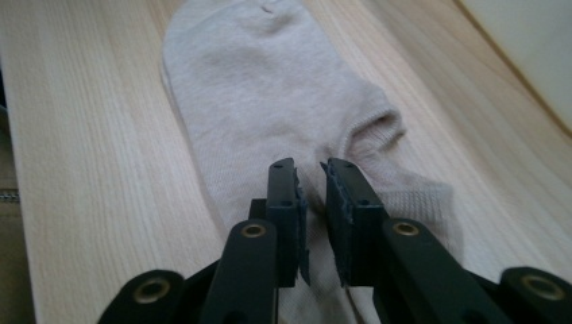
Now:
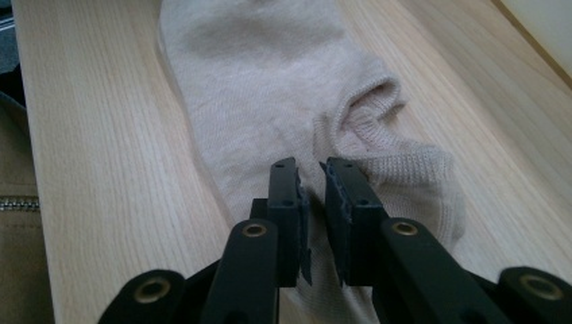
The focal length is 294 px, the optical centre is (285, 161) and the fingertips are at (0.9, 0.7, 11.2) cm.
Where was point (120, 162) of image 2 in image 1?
[97, 170]
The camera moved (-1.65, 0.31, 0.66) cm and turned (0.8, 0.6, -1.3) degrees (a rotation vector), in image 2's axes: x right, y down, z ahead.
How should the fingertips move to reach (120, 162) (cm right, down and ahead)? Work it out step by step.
Same point in image 1: (97, 170)
Lens distortion: small
Without the rotation = (97, 170) rotated by (-0.8, -0.6, 1.3) degrees = (92, 170)
Disparity in x = 92 − 120 = -28 px
Pixels from centre = 92 − 285 = -193 px
Depth = (focal length × move right − pixels from centre × move ahead) / disparity = (294 × (-1.65) − (-193) × 0.66) / (-28) = (-485.1 − (-127.38)) / (-28) = -357.72 / (-28) = 12.8 cm
Right of the camera = (x − centre x) × depth / focal length = (120 − 285) × 12.8 / 294 = -7.2 cm
Down from the camera = (y − centre y) × depth / focal length = (162 − 161) × 12.8 / 294 = 0.0 cm
From the fingertips = (right, down, depth) − fingertips = (-7.2, 0.0, 12.8) − (0.9, 0.7, 11.2) = (-8.1, -0.7, 1.6) cm
Between the fingers? no
